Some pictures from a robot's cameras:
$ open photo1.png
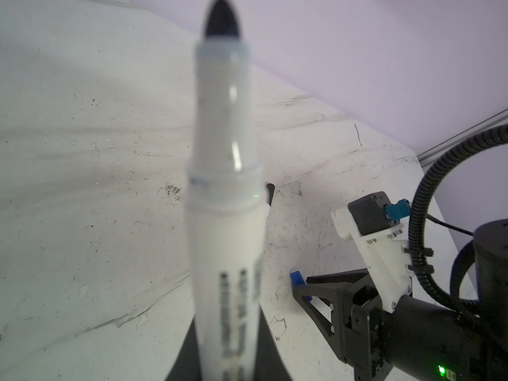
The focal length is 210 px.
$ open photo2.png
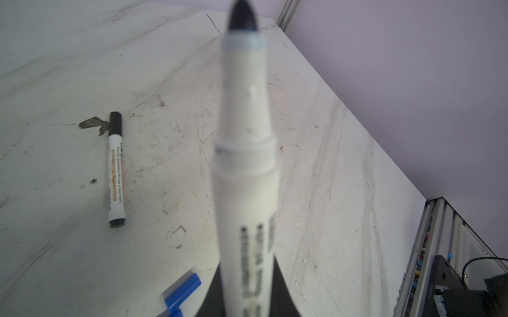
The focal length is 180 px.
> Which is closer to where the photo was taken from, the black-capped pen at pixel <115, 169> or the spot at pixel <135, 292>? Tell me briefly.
That's the spot at pixel <135, 292>.
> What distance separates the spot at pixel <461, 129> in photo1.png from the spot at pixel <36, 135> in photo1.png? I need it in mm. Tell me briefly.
Estimated: 917 mm.
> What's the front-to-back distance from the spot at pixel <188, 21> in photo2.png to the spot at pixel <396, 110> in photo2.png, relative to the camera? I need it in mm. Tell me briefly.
It's 95 mm farther away.
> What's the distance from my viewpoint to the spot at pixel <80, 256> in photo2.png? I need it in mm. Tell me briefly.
168 mm from the camera.
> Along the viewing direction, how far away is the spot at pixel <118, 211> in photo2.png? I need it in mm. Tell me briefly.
Estimated at 185 mm.
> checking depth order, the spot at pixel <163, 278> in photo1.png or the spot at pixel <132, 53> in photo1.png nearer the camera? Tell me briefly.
That's the spot at pixel <163, 278> in photo1.png.
